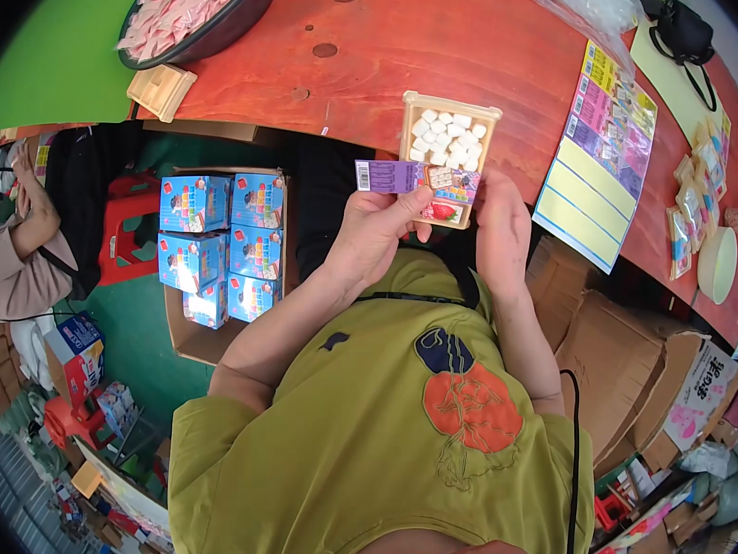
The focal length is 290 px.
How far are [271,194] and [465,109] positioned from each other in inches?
24.37

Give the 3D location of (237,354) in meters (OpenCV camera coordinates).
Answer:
(-0.160, 0.093, 0.316)

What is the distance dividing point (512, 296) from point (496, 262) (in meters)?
0.046

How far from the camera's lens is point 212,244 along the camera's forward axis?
0.686 m

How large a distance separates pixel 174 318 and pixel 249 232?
0.403 meters

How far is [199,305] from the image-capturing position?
2.692ft

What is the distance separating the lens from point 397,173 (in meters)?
0.253

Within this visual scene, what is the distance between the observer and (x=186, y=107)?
0.308 m

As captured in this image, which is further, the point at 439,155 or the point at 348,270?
the point at 348,270

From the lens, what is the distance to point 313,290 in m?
0.287

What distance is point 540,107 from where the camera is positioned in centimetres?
27.4

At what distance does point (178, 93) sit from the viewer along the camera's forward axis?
11.16 inches

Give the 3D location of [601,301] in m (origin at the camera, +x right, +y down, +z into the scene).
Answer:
(0.633, 0.062, 0.598)

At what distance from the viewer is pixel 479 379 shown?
0.240 metres

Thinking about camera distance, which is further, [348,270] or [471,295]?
[471,295]

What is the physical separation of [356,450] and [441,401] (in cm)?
8.3

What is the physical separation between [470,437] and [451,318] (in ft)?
0.466

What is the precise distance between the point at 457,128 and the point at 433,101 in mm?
30

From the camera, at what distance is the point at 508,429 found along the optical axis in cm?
19.6

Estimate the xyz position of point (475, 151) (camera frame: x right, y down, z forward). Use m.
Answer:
(0.090, -0.109, 0.220)
